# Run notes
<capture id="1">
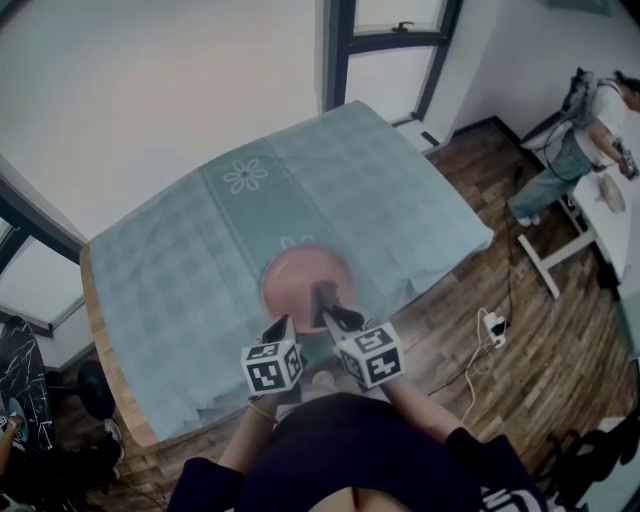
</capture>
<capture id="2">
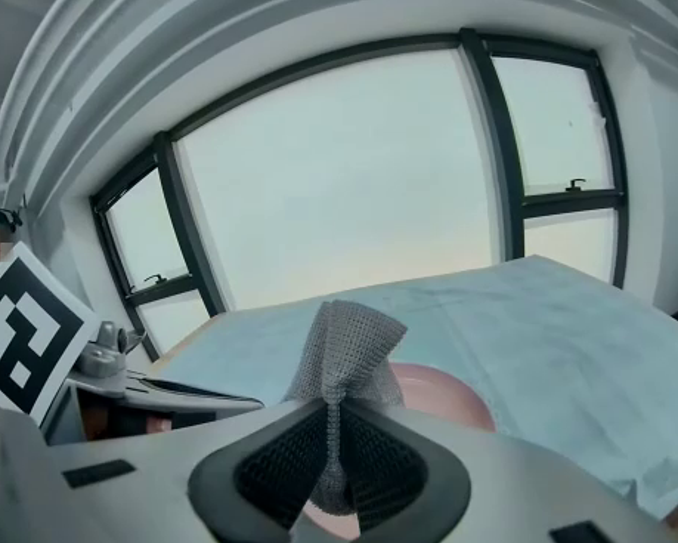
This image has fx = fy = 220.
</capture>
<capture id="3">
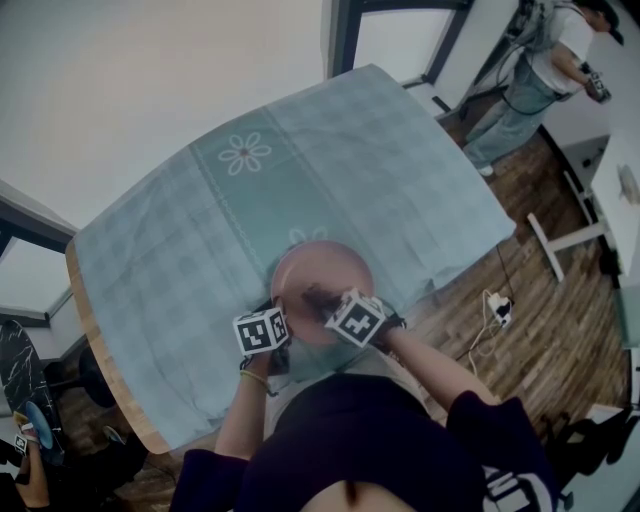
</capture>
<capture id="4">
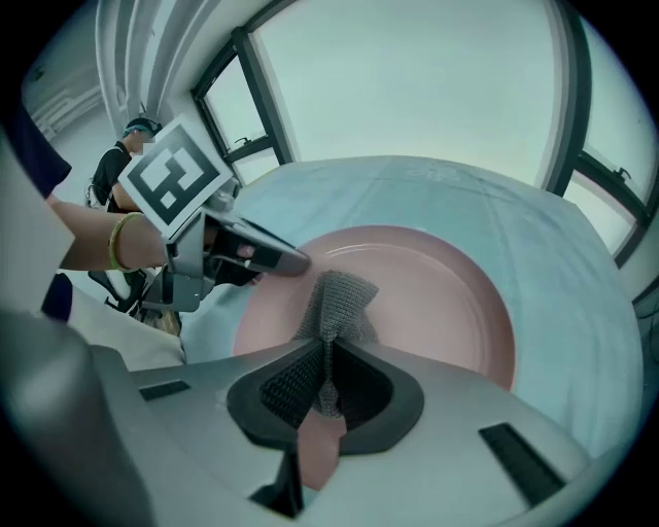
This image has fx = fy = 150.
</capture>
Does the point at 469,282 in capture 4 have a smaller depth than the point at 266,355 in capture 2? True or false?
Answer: true
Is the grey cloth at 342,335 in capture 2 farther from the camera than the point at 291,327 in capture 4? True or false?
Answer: false
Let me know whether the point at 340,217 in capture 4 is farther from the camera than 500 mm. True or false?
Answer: false
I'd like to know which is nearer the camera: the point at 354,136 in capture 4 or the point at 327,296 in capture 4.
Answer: the point at 327,296 in capture 4
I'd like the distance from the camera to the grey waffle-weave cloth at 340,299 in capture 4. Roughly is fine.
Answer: 113 mm
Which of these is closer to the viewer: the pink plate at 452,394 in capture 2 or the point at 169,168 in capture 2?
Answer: the pink plate at 452,394 in capture 2
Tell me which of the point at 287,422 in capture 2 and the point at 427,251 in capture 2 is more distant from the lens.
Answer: the point at 427,251 in capture 2
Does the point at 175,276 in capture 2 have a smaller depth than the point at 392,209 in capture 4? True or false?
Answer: false
